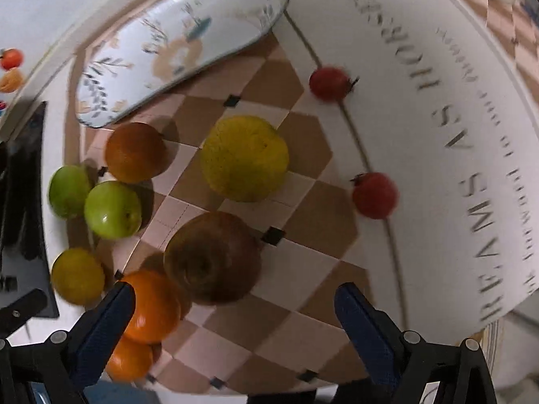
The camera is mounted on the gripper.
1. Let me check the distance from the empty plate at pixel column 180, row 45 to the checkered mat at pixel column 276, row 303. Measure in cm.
It's about 26.9 centimeters.
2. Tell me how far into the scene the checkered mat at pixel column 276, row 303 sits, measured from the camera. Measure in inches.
That's 7.0 inches.
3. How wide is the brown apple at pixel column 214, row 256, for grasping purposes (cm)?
5.9 centimeters or so.
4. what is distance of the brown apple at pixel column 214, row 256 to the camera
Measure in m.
Roughly 0.142 meters from the viewpoint.
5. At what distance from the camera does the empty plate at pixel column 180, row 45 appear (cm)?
Around 22.0 centimeters.
